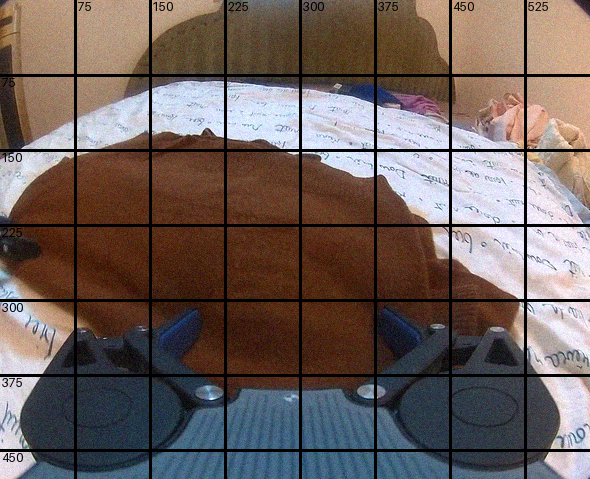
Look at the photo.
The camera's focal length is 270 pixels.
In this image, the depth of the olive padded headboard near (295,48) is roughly 101 centimetres.
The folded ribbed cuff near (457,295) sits 14 centimetres from the camera.
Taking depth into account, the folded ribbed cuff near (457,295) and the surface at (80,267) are 25 centimetres apart.
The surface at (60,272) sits 15 centimetres from the camera.
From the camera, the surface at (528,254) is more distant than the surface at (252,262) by 3 centimetres.
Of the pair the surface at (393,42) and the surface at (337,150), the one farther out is the surface at (393,42).
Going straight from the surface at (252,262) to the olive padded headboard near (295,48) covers 124 centimetres.
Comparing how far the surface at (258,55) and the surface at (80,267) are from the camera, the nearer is the surface at (80,267).
